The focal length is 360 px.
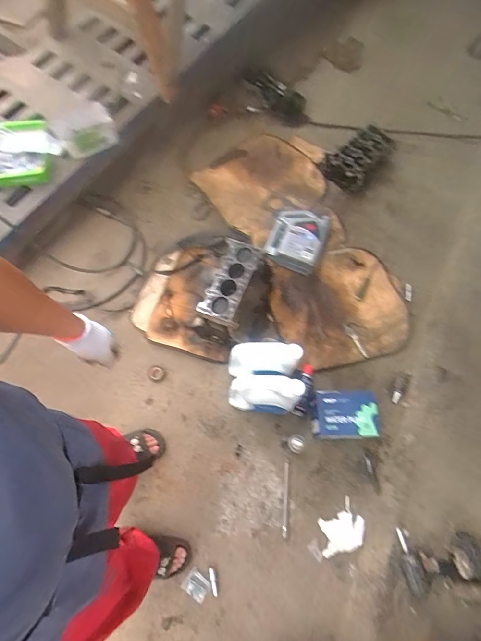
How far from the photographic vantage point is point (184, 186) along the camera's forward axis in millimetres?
1789

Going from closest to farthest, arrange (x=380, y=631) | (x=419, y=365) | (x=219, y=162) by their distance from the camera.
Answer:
(x=380, y=631), (x=419, y=365), (x=219, y=162)

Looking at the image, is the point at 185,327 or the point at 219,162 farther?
the point at 219,162

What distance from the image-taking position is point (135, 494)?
127.8 centimetres

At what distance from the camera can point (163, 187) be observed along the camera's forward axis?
5.843ft

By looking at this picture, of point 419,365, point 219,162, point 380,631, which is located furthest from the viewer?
point 219,162

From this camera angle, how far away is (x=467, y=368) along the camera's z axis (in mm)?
1418

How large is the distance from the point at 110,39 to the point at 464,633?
10.175ft

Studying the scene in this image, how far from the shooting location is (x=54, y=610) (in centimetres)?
44.9

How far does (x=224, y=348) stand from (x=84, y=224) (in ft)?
2.924

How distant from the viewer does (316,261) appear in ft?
5.015

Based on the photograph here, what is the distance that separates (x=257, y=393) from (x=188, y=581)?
2.129ft

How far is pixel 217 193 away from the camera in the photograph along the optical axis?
1793mm

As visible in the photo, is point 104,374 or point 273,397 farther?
point 104,374

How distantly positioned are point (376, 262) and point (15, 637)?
1592mm

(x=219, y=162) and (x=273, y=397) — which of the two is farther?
(x=219, y=162)

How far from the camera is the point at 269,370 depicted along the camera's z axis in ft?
4.066

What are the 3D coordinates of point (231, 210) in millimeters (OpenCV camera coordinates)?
(-43, -534, 1760)

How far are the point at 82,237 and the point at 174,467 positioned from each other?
107.9 cm

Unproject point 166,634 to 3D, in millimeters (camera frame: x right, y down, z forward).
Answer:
(-227, 959, 1135)

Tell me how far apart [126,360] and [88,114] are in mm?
1107

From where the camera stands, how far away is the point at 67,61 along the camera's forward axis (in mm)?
1714

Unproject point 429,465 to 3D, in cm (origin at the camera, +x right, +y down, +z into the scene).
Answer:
(67.8, 51.8, 130.7)
